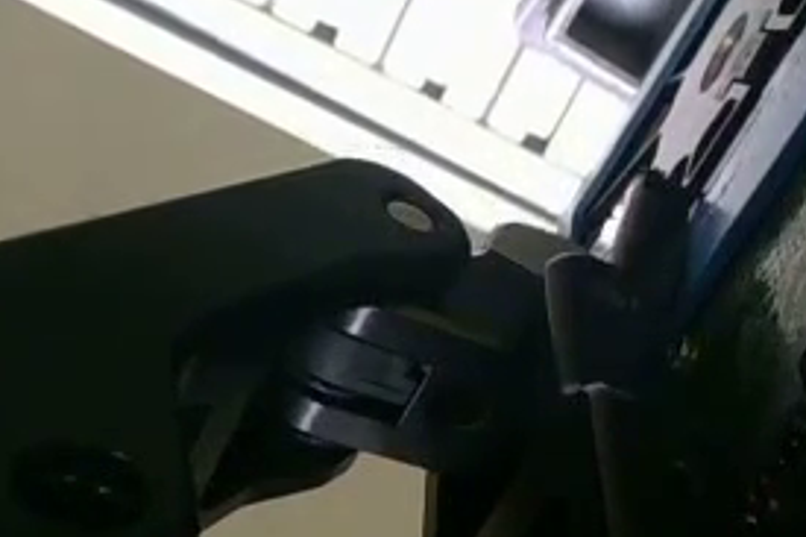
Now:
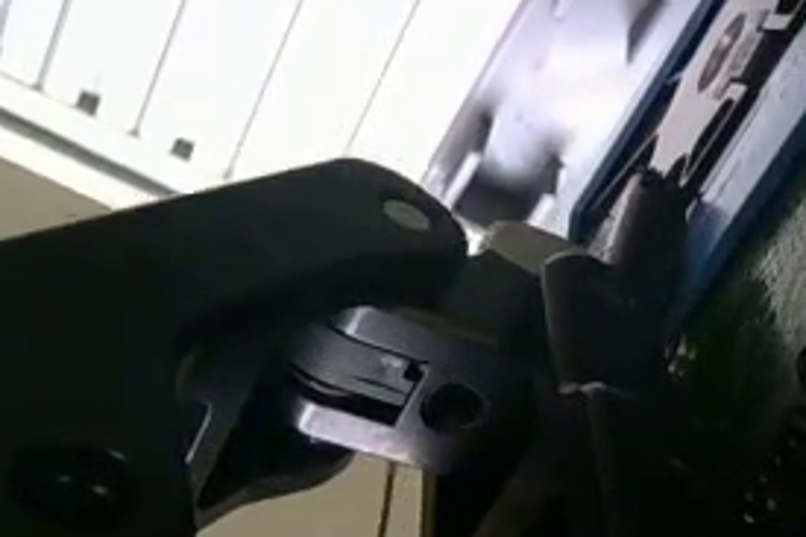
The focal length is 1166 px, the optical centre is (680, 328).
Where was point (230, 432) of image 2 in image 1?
on the gripper
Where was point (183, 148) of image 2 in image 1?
out of view
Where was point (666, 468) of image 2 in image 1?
on the gripper
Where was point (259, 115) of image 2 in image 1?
out of view
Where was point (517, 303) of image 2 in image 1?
on the gripper
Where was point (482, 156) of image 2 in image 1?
out of view
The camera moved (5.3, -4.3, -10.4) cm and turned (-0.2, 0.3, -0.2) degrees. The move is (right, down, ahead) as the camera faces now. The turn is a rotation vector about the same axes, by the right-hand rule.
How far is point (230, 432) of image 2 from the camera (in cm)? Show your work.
In image 1: it moves with the camera, so can't triangulate
Depth: about 9.9 cm
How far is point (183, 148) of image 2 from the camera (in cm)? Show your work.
In image 1: out of view, so can't triangulate
Depth: about 49.5 cm
